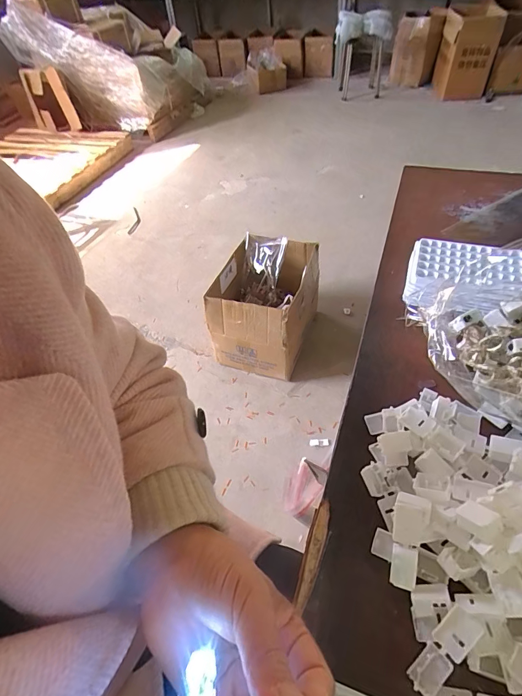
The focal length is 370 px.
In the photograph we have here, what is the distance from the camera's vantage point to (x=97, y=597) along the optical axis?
0.689ft

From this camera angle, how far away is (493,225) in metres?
0.578

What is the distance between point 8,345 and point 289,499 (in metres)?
0.591

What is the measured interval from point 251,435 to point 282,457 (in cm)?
12.1

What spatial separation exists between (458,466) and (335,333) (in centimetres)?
113.6

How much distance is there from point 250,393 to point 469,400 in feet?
3.036

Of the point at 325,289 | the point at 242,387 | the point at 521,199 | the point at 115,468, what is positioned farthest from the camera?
the point at 325,289

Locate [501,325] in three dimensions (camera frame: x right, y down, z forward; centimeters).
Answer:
(23.8, -2.2, 36.8)

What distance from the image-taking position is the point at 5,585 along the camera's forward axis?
175 millimetres

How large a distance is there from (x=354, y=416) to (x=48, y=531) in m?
0.275

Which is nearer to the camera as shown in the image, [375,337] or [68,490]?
[68,490]

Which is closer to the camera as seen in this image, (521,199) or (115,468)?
(115,468)

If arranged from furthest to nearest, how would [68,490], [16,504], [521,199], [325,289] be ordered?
[325,289] > [521,199] > [68,490] > [16,504]

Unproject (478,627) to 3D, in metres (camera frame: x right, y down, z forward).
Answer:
(0.138, 0.177, 0.236)

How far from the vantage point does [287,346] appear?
1.147m

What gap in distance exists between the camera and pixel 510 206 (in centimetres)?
60.3

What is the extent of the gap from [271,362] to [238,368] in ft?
0.482

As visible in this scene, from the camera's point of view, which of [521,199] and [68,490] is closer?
[68,490]

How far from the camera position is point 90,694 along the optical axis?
0.173 metres

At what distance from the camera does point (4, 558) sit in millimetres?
170

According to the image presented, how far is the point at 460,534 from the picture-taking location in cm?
26.8

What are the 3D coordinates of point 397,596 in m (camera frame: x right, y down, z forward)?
(0.099, 0.181, 0.271)

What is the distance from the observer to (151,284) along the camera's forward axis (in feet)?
5.569
